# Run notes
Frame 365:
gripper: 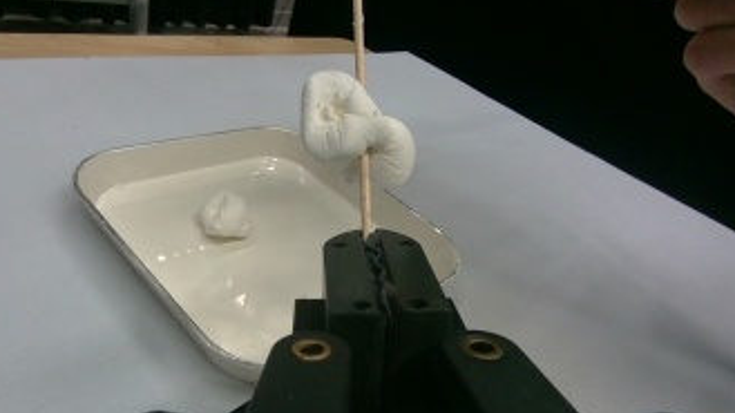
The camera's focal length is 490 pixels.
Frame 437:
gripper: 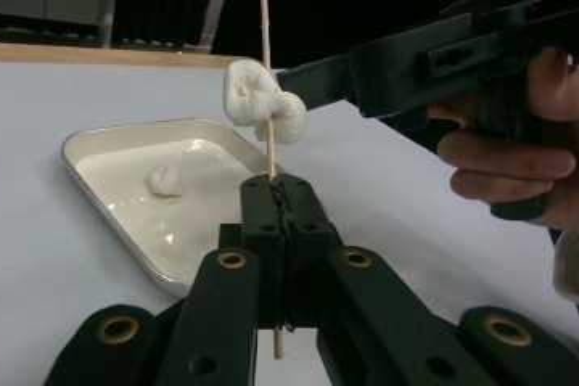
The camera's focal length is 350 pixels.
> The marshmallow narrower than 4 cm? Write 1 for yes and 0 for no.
1
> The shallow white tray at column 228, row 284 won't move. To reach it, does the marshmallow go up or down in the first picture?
Down.
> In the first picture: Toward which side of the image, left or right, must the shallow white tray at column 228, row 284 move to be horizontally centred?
Right.
